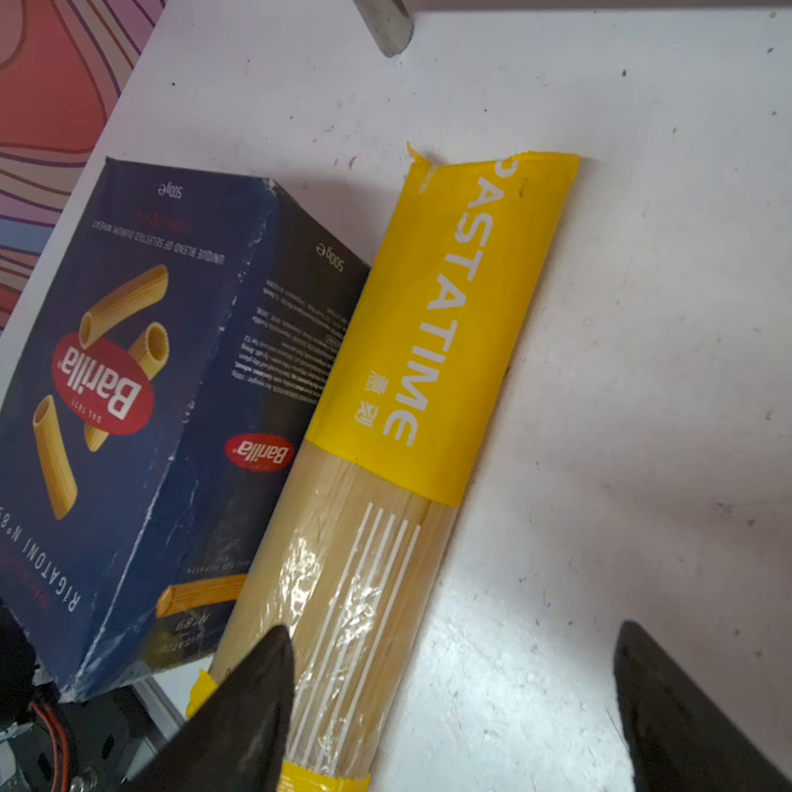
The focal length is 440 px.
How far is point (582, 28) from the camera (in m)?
0.23
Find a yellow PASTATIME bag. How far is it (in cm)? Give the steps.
Position in the image: (420, 364)
Endpoints: (380, 476), (490, 162)
Size in pixels = sqrt((490 - 380)^2 + (476 - 162)^2) = 333 px
Physical size ≈ 13.7 cm
Distance from the camera = focal length * physical size / size in pixels = 440 * 13.7 / 333 = 18.1 cm
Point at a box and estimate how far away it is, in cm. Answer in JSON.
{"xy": [191, 323], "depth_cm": 17.9}
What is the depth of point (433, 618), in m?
0.19
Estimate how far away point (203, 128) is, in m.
0.34
